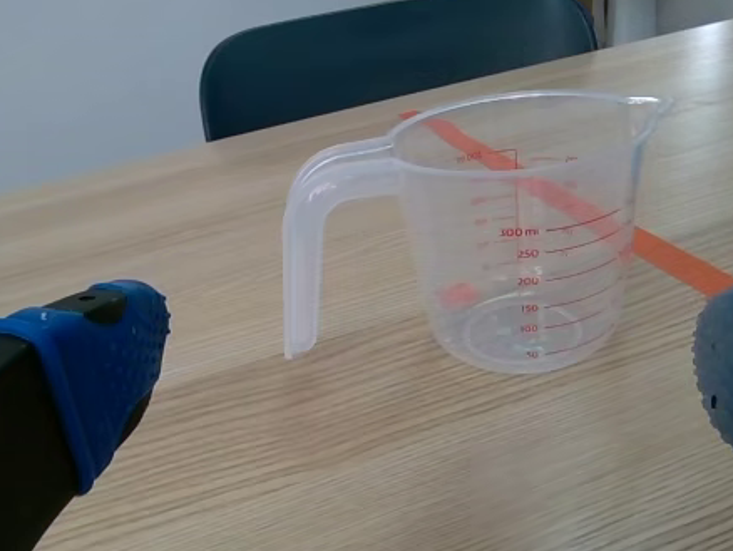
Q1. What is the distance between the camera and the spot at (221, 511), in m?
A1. 0.212 m

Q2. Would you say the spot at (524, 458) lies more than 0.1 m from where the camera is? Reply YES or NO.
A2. YES

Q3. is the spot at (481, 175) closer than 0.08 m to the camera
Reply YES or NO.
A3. NO

